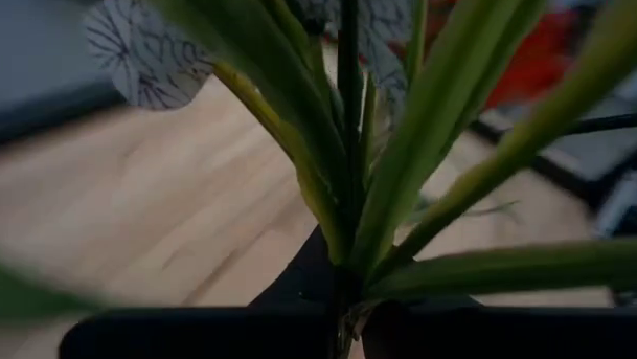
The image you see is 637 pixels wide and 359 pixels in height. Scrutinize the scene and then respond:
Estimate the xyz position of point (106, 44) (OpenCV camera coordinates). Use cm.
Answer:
(-5.8, -3.7, 9.0)

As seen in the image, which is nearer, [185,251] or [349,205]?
[349,205]

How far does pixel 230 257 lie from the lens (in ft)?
1.13

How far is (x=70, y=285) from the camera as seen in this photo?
0.27 m

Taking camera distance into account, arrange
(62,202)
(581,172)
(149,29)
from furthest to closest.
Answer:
1. (581,172)
2. (62,202)
3. (149,29)

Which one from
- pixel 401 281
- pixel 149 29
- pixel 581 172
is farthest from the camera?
pixel 581 172

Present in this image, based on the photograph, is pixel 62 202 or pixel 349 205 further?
pixel 62 202

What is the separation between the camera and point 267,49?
81 mm

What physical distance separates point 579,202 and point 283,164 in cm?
67.7

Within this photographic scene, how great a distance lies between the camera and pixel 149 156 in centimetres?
39.4

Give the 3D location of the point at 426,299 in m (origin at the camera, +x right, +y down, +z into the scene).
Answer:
(0.019, 0.021, 0.060)

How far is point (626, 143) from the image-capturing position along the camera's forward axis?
693 millimetres

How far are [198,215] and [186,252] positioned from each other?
0.05m

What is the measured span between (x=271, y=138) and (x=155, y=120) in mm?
157

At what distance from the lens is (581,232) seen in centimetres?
64.7

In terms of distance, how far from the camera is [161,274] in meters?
0.31

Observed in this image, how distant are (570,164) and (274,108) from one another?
3.044 ft

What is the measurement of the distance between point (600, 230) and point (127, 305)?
81.4cm

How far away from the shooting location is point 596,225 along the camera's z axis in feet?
2.21

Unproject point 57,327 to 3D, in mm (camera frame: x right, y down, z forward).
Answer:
(-199, 112, 252)

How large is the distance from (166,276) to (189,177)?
128 mm

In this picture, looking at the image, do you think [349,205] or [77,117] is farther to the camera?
[77,117]

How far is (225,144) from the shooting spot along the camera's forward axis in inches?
17.88
